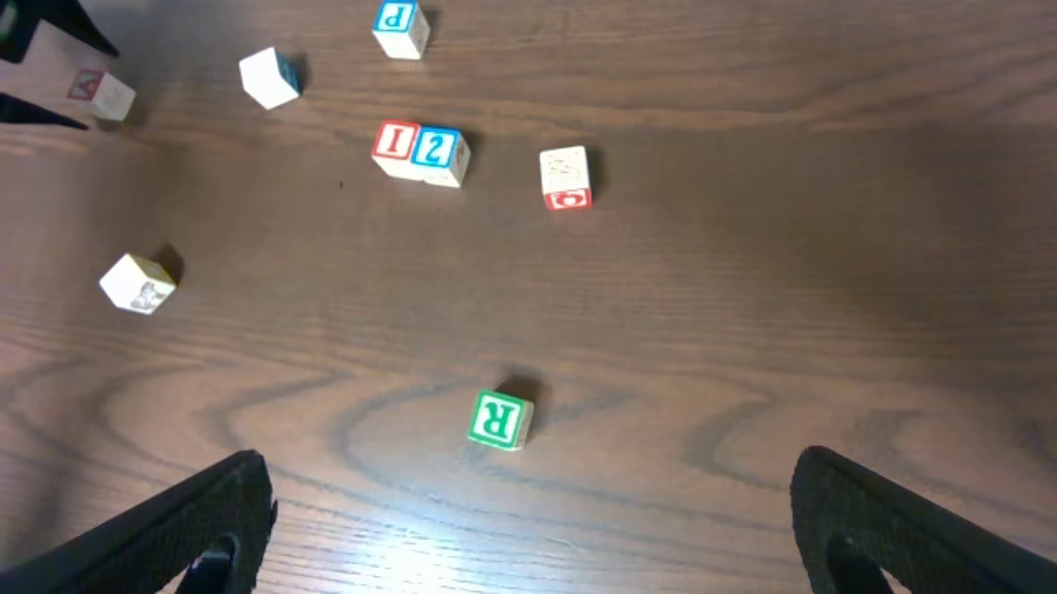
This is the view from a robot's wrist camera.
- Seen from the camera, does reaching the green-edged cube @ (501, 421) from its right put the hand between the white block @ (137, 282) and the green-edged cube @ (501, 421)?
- no
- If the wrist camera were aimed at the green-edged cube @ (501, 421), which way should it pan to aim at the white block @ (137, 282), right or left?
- left
